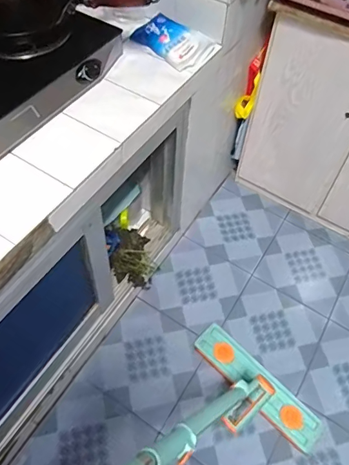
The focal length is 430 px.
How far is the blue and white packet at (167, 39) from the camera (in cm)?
109.2
